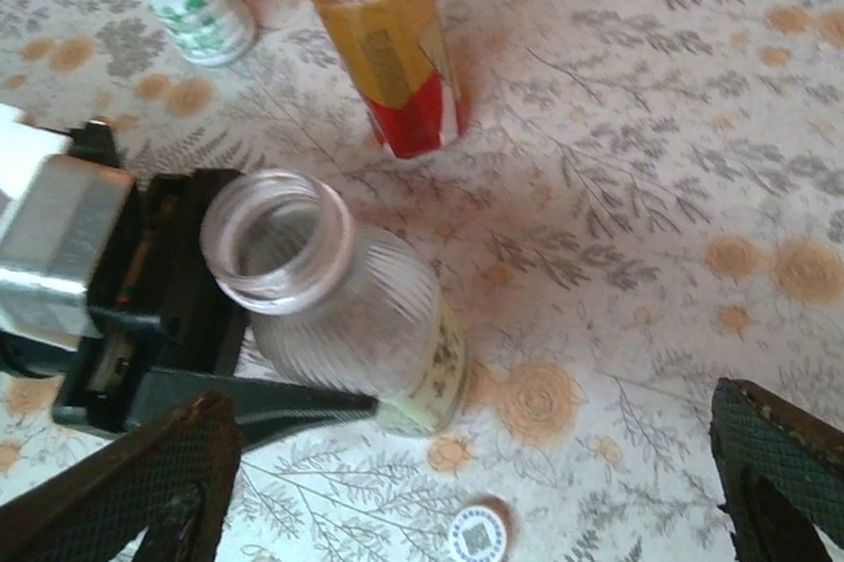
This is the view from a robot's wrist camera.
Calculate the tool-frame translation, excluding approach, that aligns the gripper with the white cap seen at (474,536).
0.3 centimeters to the right, 18.7 centimeters down
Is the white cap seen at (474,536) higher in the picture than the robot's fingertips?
Nope
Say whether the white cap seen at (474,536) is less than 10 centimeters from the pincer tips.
Nope
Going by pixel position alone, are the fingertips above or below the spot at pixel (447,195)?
Below
